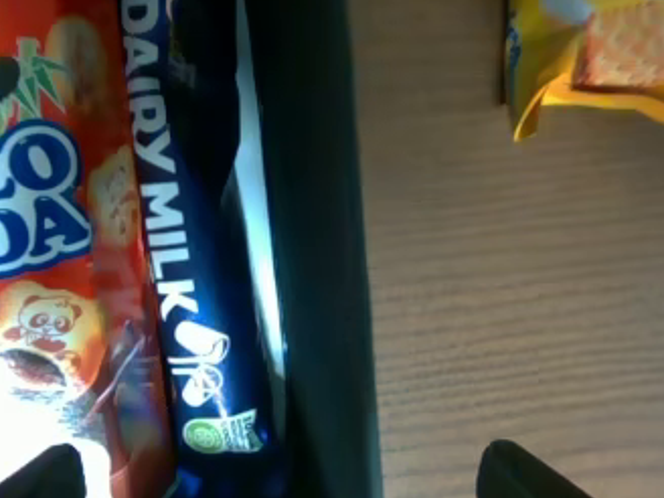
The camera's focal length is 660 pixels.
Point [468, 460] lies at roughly 0.209 meters from the camera.
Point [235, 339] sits 0.153 meters from the camera.
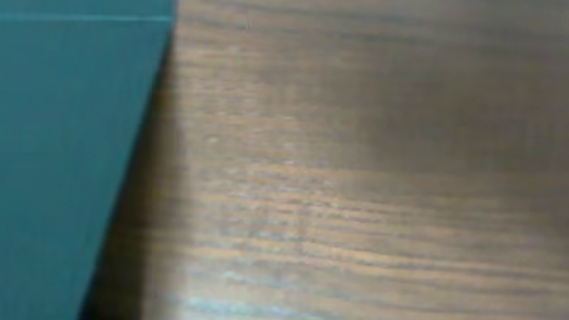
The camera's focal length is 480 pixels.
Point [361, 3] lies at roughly 0.261 meters from the camera.
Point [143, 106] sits 0.223 meters from the camera.
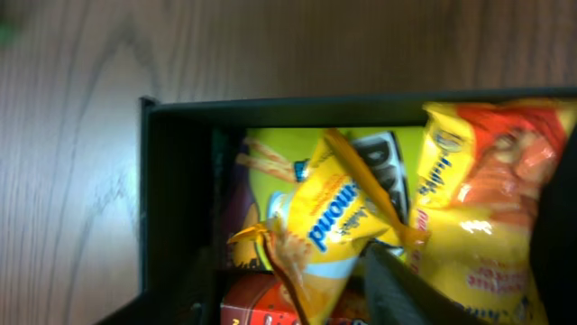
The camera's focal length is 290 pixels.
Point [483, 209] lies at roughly 0.109 meters from the camera.
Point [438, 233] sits 0.118 meters from the camera.
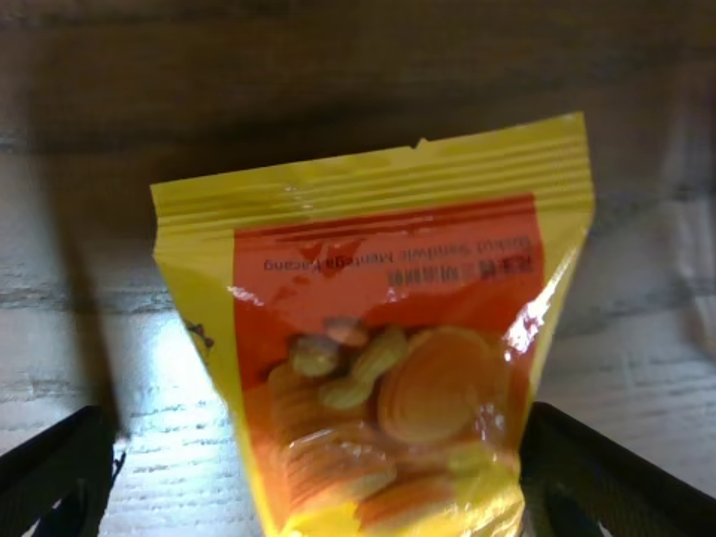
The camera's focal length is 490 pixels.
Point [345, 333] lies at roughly 0.072 meters from the camera.
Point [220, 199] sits 0.074 meters from the camera.
